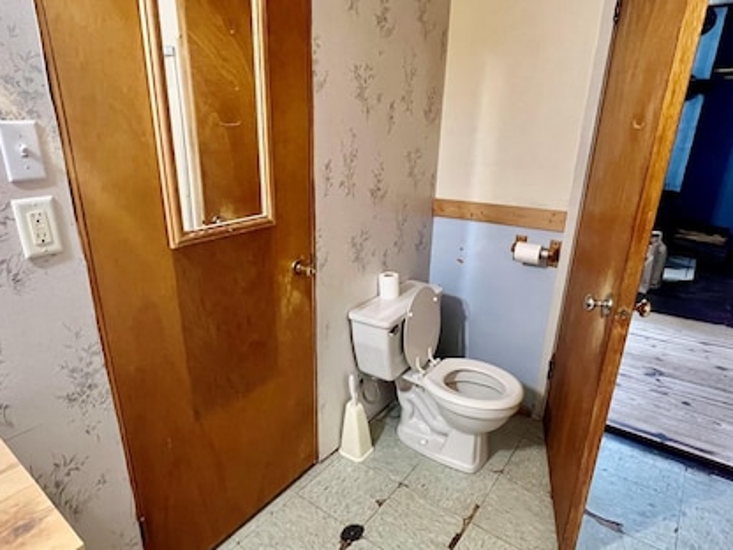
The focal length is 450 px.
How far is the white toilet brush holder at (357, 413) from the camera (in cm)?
189.4
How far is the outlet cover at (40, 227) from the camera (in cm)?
89.7
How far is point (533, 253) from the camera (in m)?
1.89
